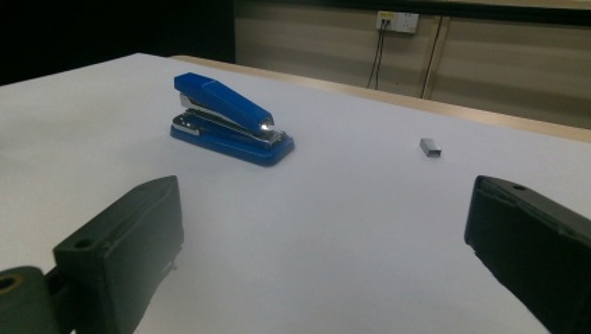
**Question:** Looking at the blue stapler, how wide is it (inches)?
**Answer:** About 2.3 inches.

